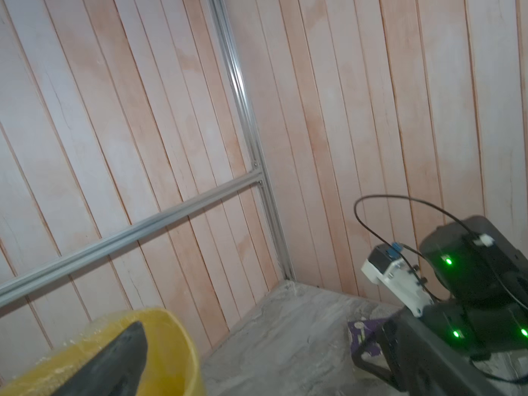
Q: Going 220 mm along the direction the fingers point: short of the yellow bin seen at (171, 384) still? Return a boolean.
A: false
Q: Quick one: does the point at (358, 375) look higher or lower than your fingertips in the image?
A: lower
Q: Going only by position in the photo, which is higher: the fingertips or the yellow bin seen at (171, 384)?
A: the fingertips
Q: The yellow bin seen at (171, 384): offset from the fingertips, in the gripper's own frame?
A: left by 150 mm; down by 337 mm; forward by 162 mm
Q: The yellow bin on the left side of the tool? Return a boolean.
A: true
